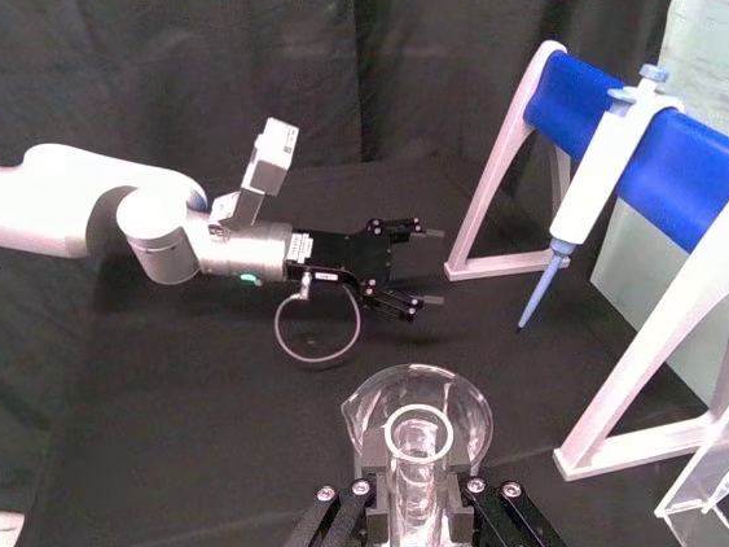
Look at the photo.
Relative to the camera, point (677, 546) sits at a depth of 37.6 cm.
Point (607, 342) sits 54.8 cm from the camera.
Measured from the camera, point (324, 44) is 77.5 cm away.
From the lens, point (228, 158) is about 86.6 cm away.
Point (311, 472) sits 43.0 cm from the camera.
Point (11, 438) appears at a camera distance of 110.7 cm.
From where the picture was taken, point (422, 486) is about 14.3 cm away.
